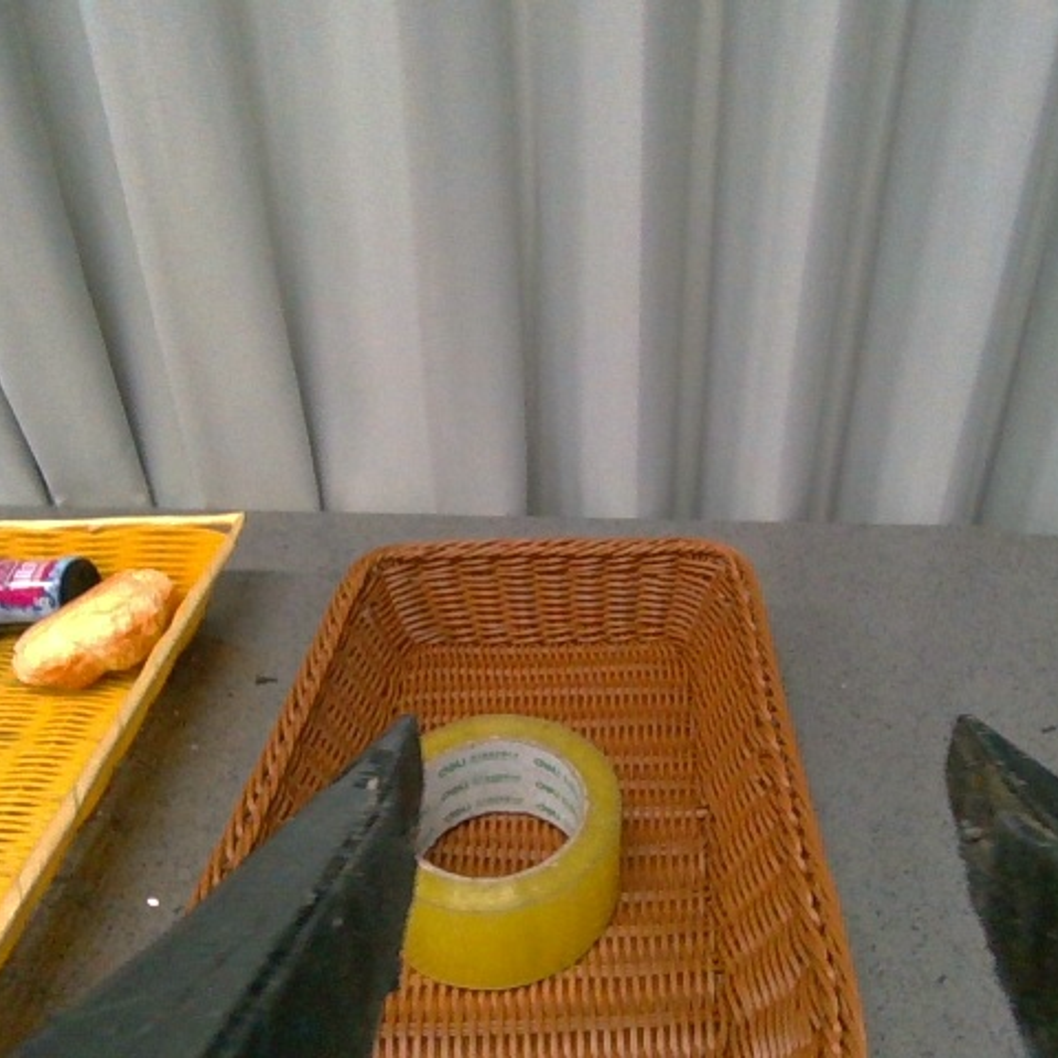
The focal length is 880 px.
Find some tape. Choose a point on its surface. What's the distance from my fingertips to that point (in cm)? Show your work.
Where the fingertips would meet: at (666, 737), depth ≈ 10.0 cm
Tape: at (510, 931), depth ≈ 33.0 cm
Ahead = object depth − fingertip depth = 33.0 − 10.0 = 23.0 cm
Right of the fingertips ≈ -4.1 cm
Down from the fingertips ≈ 12.5 cm
Straight-line distance = √(ahead² + right² + down²) = √(23.0² + (-4.1)² + 12.5²) = 26.5 cm
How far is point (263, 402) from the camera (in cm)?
67.0
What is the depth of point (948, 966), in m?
0.371
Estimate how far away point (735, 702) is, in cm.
45.0
